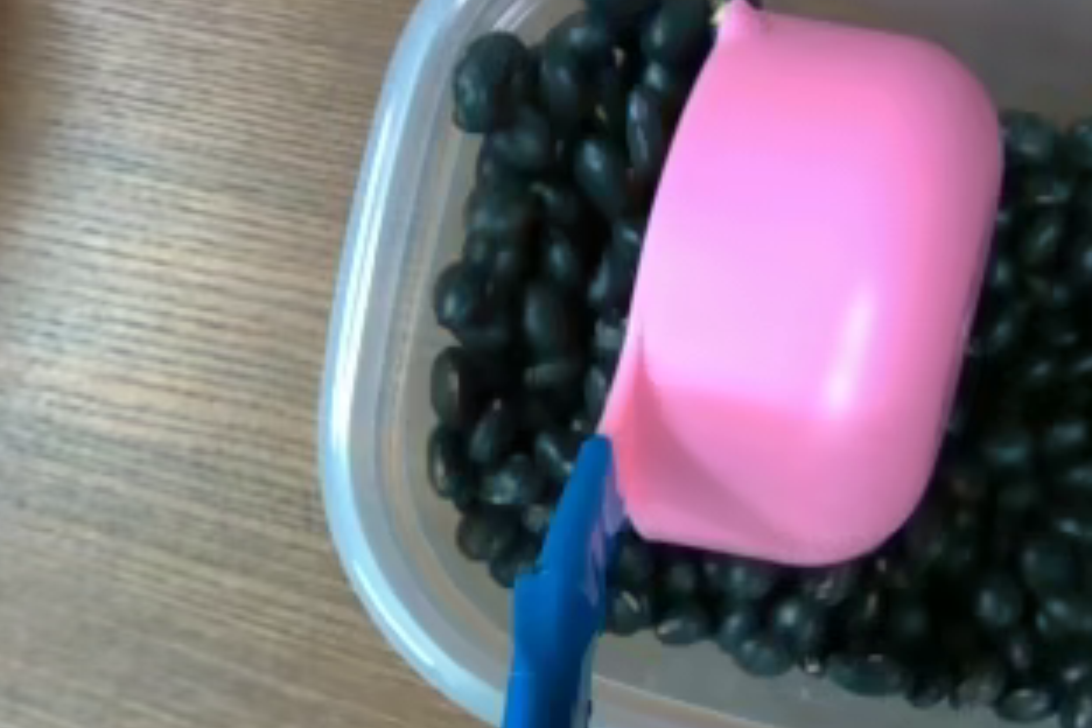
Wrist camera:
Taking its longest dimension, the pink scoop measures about 6.7 centimeters.
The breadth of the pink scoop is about 4.1 centimeters.
